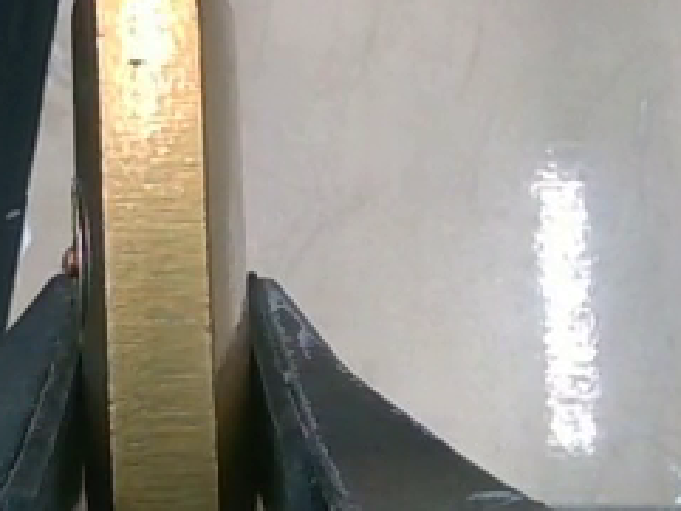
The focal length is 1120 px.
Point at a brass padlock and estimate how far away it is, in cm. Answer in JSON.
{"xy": [170, 495], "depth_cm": 9.5}
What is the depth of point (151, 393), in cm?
9.5
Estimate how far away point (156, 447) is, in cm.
9.5
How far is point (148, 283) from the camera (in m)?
0.097
